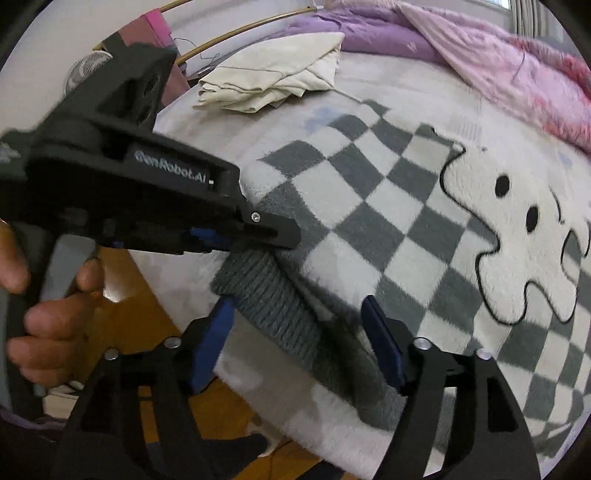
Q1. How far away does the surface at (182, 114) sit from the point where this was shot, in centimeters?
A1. 55.1 centimeters

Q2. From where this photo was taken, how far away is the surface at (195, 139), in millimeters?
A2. 449 millimeters

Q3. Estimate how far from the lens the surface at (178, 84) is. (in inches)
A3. 41.7 inches

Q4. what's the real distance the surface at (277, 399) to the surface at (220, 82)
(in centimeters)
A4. 56.4 centimeters

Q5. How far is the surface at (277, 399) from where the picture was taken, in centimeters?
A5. 17.4 centimeters

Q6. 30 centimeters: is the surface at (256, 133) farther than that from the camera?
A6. yes

